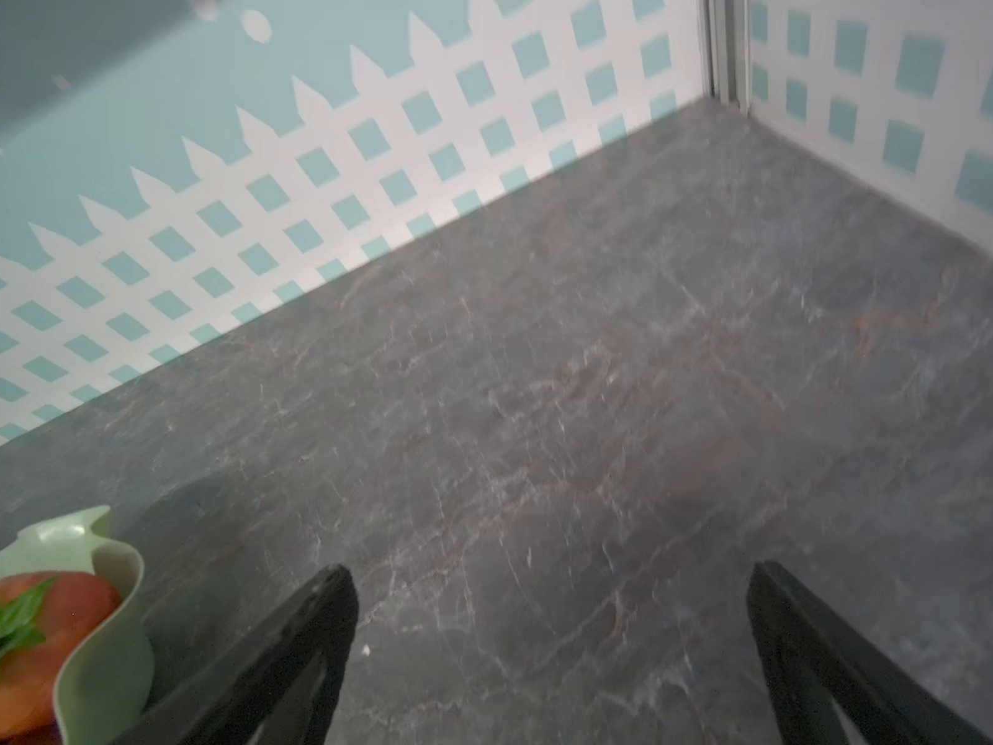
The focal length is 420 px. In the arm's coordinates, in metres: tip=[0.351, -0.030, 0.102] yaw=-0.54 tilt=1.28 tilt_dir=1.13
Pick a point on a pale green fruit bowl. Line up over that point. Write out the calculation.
Pale green fruit bowl: pixel (105, 678)
Spot straight below the gripper: (632, 677)
Error right in the image ~ -0.211 m
Error up in the image ~ 0.006 m
Image right, in the arm's axes = (cos(yaw), sin(yaw)) = (cos(-0.54), sin(-0.54)) = (0.858, -0.514)
Image up, in the arm's axes = (-sin(yaw), cos(yaw)) = (0.514, 0.858)
Move = error right * image right + error up * image up = -0.211 * (0.858, -0.514) + 0.006 * (0.514, 0.858) = (-0.178, 0.114) m
New position = tip + move = (0.351, -0.030) + (-0.178, 0.114) = (0.173, 0.084) m
Distance to move = sqrt((-0.178)**2 + 0.114**2) = 0.211 m
Lined up already (within 0.02 m)? 0.211 >= 0.02, so no
